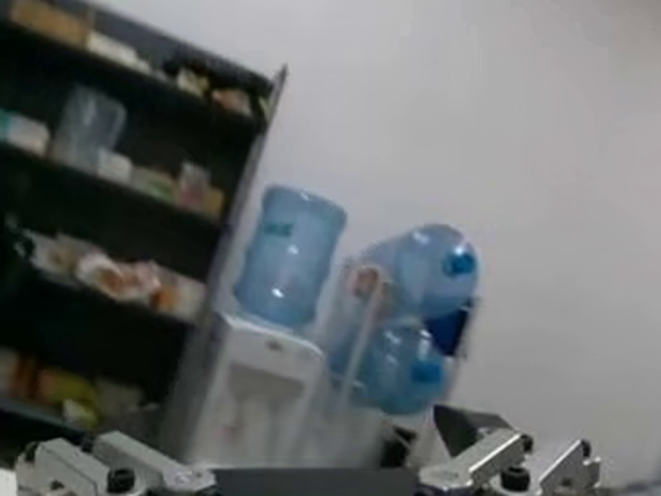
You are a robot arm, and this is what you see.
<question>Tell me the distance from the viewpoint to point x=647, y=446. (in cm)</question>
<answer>254.9</answer>
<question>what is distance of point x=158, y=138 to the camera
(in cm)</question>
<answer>186.6</answer>
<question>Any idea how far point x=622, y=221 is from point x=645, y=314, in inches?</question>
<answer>15.4</answer>
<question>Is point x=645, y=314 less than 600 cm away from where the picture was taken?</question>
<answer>Yes.</answer>
